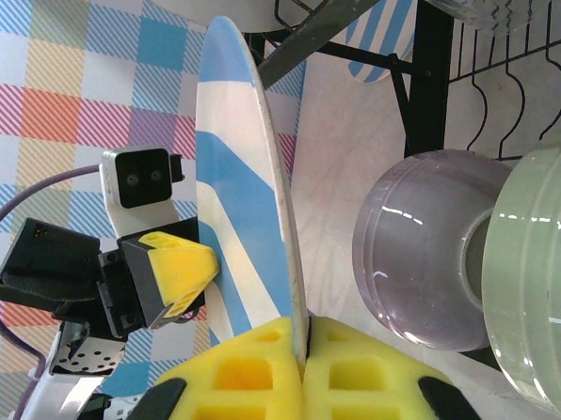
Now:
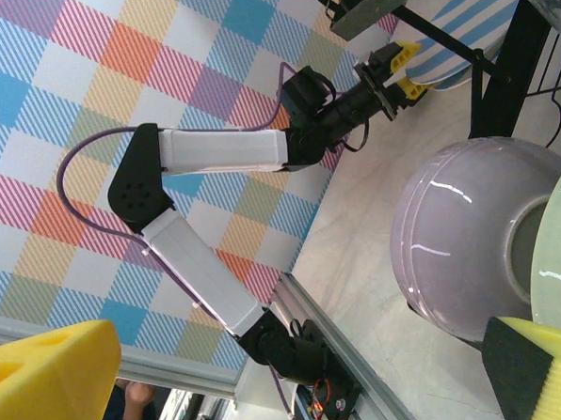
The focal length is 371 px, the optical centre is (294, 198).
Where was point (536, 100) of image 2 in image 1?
[458, 84]
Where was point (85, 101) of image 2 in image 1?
[18, 179]
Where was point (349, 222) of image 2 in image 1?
[319, 225]
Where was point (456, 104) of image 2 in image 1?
[389, 93]
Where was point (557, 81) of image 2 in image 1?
[473, 64]
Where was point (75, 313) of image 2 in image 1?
hidden
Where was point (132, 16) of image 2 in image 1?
[39, 78]
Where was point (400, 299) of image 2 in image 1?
hidden
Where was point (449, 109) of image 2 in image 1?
[383, 98]
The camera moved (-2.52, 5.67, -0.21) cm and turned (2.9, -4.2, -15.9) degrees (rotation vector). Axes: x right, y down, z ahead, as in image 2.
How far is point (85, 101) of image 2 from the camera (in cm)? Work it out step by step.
In image 1: (18, 179)
Lens distortion: small
With the camera's turn undone = (18, 179) rotated by (-2.9, 4.2, 15.9) degrees = (71, 131)
Parallax in y = 131 - 101 = 30 px
Pixels from centre = 131 - 198 = -67 px
Depth = (focal length · move down - pixels from centre · move ahead) / parallax = (371 · 5.67 - (-67) · (-0.21)) / 30 = (2103.57 - 14.07) / 30 = 2089.5 / 30 = 69.7 cm
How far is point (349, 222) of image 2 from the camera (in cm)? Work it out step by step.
In image 1: (319, 225)
Lens distortion: small
With the camera's turn undone = (319, 225) rotated by (-2.9, 4.2, 15.9) degrees = (335, 254)
Parallax in y = 254 - 222 = 32 px
Pixels from centre = 254 - 198 = 56 px
Depth = (focal length · move down - pixels from centre · move ahead) / parallax = (371 · 5.67 - 56 · (-0.21)) / 32 = (2103.57 - (-11.76)) / 32 = 2115.33 / 32 = 66.1 cm
